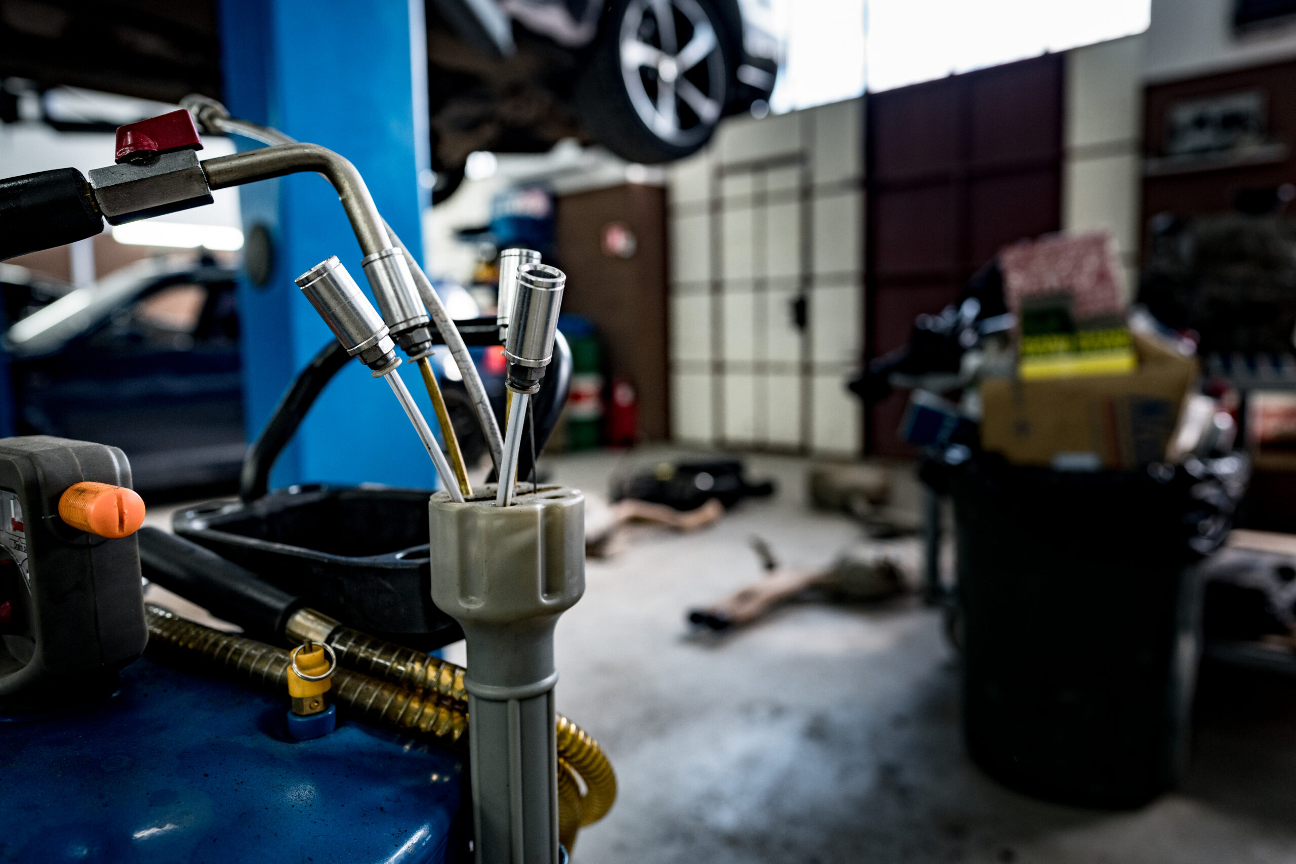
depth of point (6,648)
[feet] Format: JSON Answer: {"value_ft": 2.6}
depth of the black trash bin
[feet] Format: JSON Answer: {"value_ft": 6.5}
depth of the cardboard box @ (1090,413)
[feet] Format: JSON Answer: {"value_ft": 6.4}
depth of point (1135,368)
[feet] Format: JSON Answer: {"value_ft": 6.4}
